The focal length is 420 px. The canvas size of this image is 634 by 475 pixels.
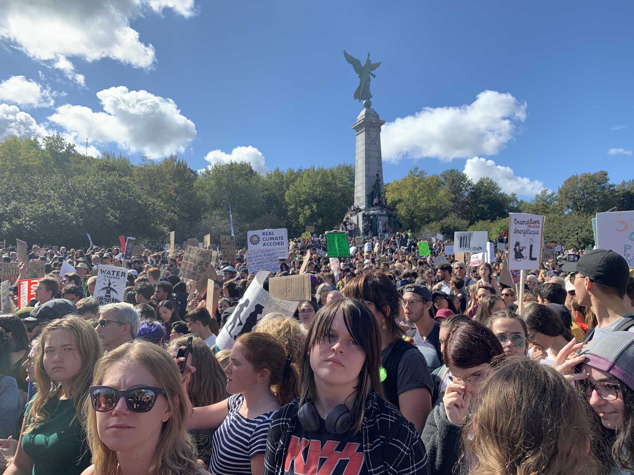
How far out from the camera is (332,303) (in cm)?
190

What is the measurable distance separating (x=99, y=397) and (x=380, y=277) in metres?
1.77

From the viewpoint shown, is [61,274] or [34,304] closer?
[34,304]

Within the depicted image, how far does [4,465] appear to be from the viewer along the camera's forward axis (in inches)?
108

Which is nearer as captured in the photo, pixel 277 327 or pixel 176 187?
pixel 277 327

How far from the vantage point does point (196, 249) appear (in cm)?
828

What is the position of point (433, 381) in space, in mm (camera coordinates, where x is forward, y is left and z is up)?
(2385, -655, -816)

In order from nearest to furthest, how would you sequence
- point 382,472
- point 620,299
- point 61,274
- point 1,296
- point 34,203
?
point 382,472 → point 620,299 → point 1,296 → point 61,274 → point 34,203

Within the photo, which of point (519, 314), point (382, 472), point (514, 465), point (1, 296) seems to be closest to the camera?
point (514, 465)

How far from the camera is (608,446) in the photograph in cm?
171

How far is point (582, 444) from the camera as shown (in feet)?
4.25

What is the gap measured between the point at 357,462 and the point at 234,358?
1007 mm

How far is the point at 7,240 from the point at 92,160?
31131mm

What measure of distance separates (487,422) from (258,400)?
1299 mm

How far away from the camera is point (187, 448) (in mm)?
1819

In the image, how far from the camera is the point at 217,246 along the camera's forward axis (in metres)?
37.5

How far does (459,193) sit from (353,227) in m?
36.1

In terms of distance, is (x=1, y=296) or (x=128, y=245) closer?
(x=1, y=296)

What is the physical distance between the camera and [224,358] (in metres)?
3.10

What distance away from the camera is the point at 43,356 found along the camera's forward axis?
259 cm

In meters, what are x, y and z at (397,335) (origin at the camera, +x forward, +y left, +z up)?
(2.64, -0.50, -0.61)

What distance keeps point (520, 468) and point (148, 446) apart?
4.50ft

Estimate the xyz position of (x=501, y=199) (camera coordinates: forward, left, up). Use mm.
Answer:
(64375, -28105, 5825)
